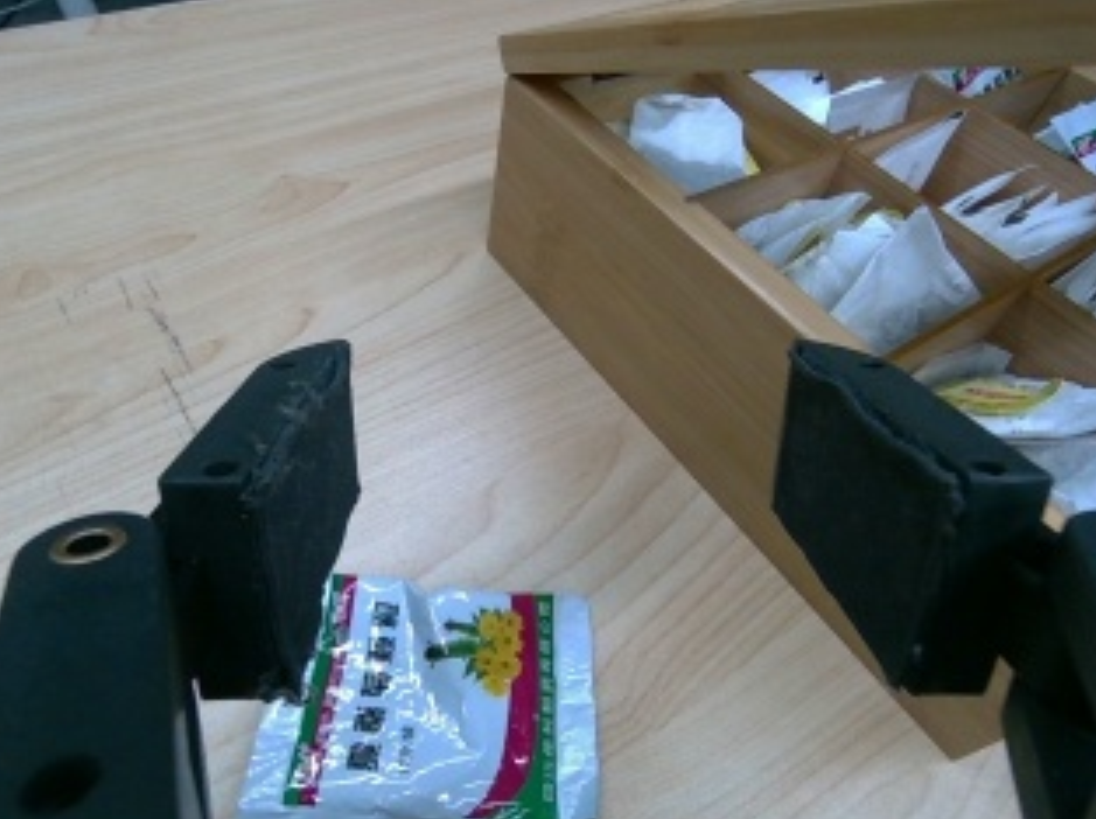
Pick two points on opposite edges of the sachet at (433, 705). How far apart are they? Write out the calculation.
Physical span ≈ 7.9 cm
Endpoints: (271, 705), (593, 705)
Span in pixels = 593 − 271 = 322 px
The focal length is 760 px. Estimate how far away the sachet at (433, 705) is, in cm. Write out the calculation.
Distance = focal length × physical span / span in pixels = 760 × 7.9 / 322 = 18.6 cm
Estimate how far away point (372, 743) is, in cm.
17.6
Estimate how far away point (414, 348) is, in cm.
26.7
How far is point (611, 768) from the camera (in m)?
0.189
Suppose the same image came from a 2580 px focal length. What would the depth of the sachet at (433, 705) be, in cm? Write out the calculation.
Distance = focal length × physical span / span in pixels = 2580 × 7.9 / 322 = 63.3 cm
